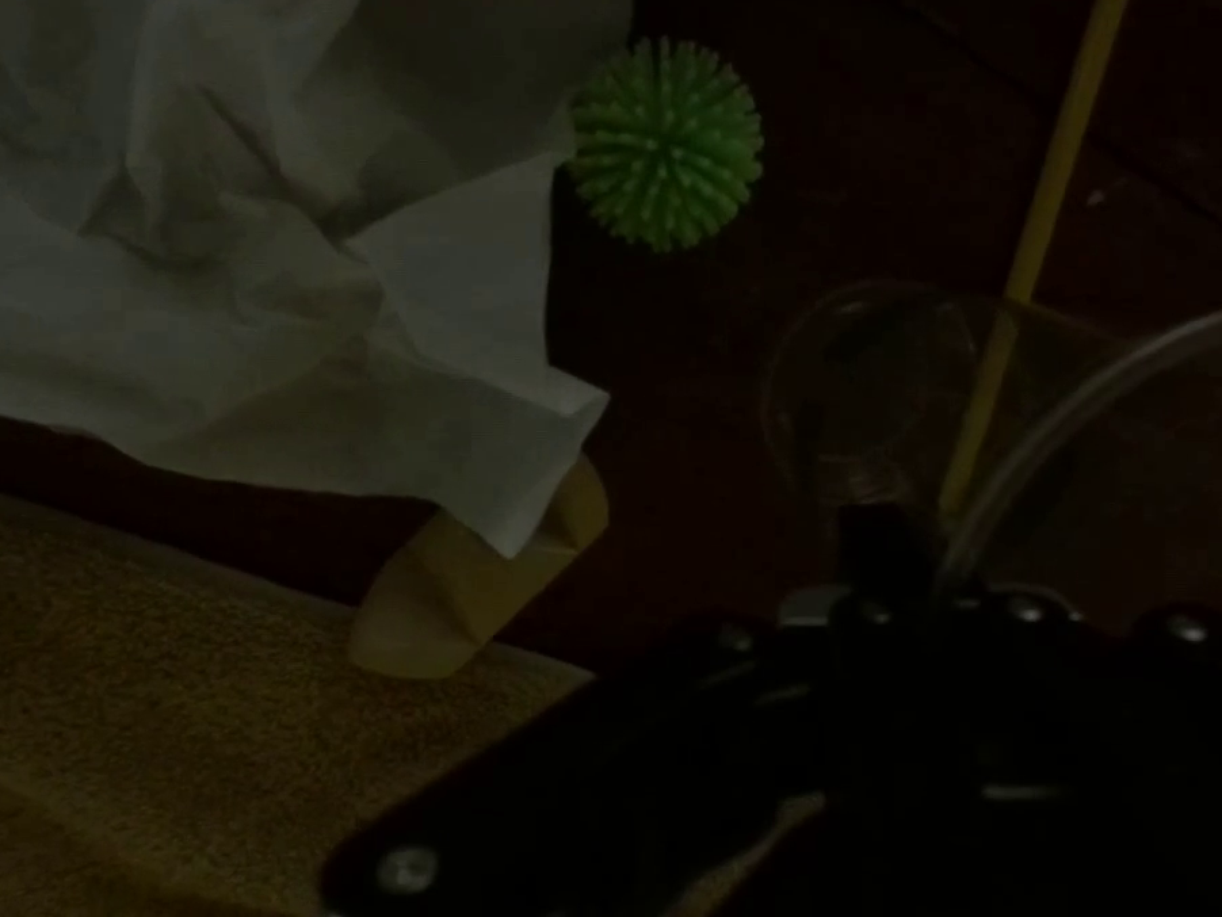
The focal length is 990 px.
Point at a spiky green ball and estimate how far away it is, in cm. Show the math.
Location: (668, 145)
Edge pixels: (600, 68), (729, 222)
Apparent size = sqrt((729 - 600)^2 + (222 - 68)^2) = 201 px
Real size ≈ 3.7 cm
Distance = focal length * real size / apparent size = 990 * 3.7 / 201 = 18.2 cm
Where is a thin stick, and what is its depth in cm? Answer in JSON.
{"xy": [1056, 199], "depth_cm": 23.9}
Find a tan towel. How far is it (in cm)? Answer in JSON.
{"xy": [48, 728], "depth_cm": 23.0}
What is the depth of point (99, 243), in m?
0.183
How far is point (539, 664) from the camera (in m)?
0.262
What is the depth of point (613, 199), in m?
0.189
